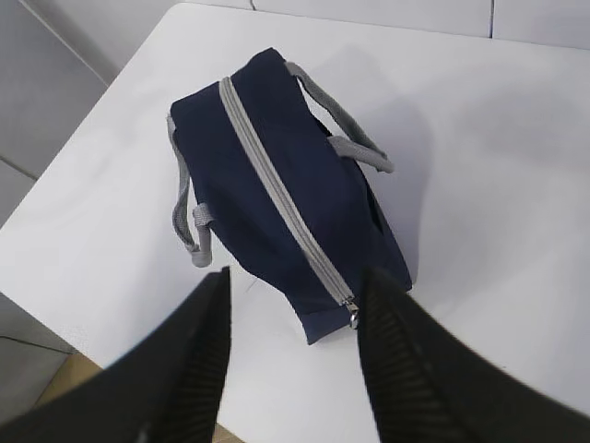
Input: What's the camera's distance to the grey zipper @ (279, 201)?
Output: 35.0 cm
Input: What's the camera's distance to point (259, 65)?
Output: 41.6 cm
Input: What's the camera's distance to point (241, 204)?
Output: 35.5 cm
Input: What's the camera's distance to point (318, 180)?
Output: 34.4 cm
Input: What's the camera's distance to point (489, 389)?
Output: 6.8 cm
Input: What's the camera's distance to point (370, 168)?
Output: 58.8 cm
